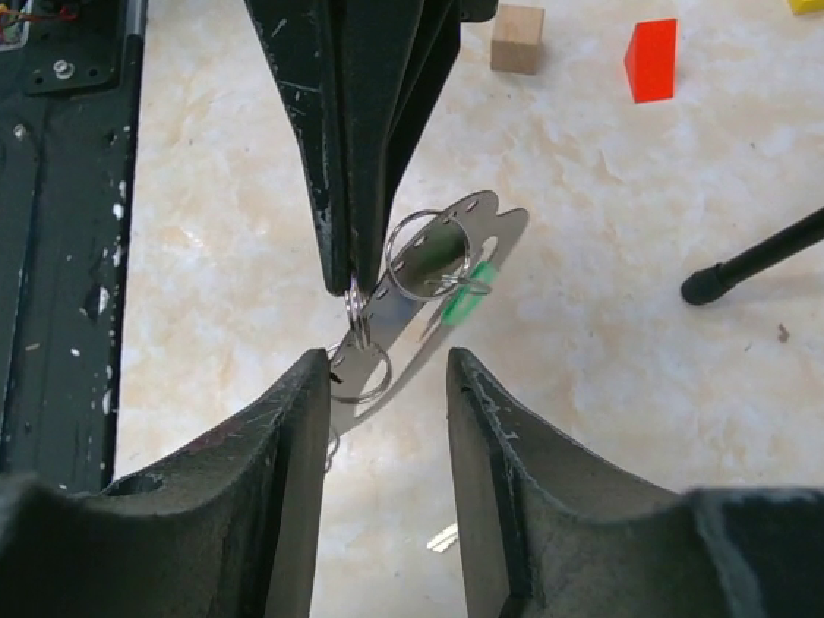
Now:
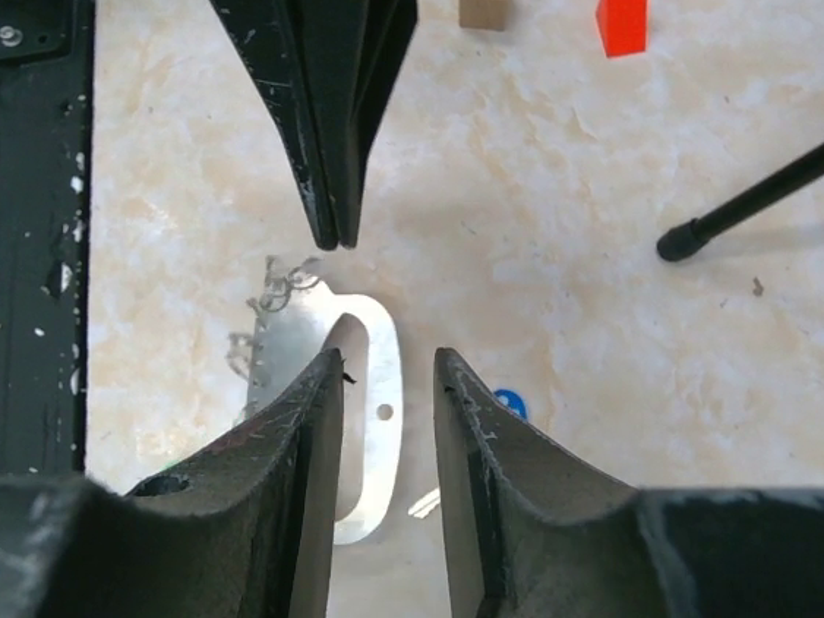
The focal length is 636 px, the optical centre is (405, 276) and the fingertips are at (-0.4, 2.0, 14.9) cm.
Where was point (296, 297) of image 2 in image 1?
[322, 328]
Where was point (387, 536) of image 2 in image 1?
[405, 567]
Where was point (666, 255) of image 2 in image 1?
[691, 298]
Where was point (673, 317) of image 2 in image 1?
[697, 360]
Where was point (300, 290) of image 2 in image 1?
[326, 321]
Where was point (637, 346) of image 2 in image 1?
[660, 388]
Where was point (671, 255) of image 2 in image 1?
[695, 298]
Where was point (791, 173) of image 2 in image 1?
[817, 220]
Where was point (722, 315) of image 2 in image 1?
[746, 360]
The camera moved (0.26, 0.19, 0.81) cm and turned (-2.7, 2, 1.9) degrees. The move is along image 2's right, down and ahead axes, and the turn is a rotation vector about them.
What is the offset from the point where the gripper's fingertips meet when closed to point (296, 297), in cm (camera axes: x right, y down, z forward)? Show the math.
In image 1: (322, 328)
Lens distortion: small
With the camera's turn undone = (322, 328) rotated by (2.7, -2, -1.9) degrees = (301, 301)
Parallax in x = 301 - 296 = 5 px, too small to triangulate
Estimated depth ~ 35.5 cm
Right of the camera = (x - centre x) * depth / focal length = (296 - 405) * 35.5 / 636 = -6.1 cm
Down from the camera = (y - centre y) * depth / focal length = (297 - 276) * 35.5 / 636 = 1.2 cm
From the fingertips = (right, down, depth) - fingertips = (-6.1, 1.2, 35.5) - (-0.4, 2.0, 14.9) = (-5.7, -0.8, 20.6) cm
Is that point where the fingertips would close? no
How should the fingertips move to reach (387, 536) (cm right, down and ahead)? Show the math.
In image 1: (405, 567)
Lens distortion: small
With the camera's turn undone = (405, 567) rotated by (2.7, -2, -1.9) degrees = (392, 532)
Parallax in x = 392 - 387 = 5 px, too small to triangulate
Estimated depth ~ 32.3 cm
Right of the camera = (x - centre x) * depth / focal length = (387 - 405) * 32.3 / 636 = -0.9 cm
Down from the camera = (y - centre y) * depth / focal length = (536 - 276) * 32.3 / 636 = 13.2 cm
From the fingertips = (right, down, depth) - fingertips = (-0.9, 13.2, 32.3) - (-0.4, 2.0, 14.9) = (-0.5, 11.2, 17.4) cm
Is that point where the fingertips would close? no
